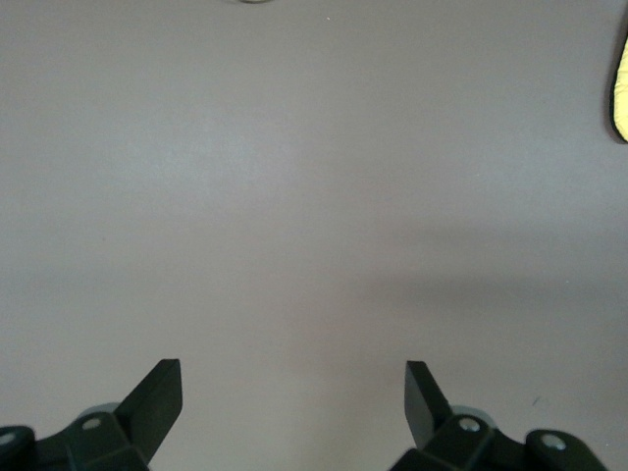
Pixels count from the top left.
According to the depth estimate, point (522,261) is 58.9 centimetres from the camera.
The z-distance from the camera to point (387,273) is 59.9 centimetres.
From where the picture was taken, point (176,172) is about 59.4 centimetres away.
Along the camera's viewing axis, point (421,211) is 58.5 centimetres out.
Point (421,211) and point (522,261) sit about 17.7 centimetres from each other.
